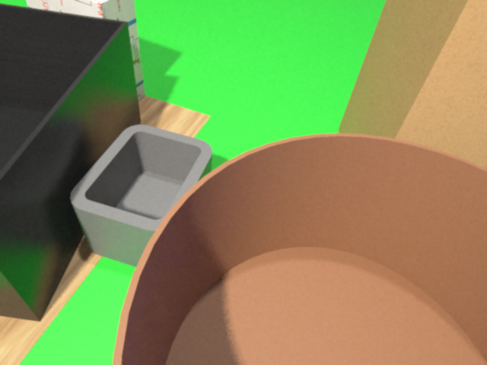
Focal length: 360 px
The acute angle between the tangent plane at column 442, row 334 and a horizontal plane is 0 degrees.
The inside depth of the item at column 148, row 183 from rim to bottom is 41 mm.
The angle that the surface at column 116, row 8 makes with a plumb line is 0 degrees.
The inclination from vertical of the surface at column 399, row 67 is 0 degrees.
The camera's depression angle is 46 degrees.
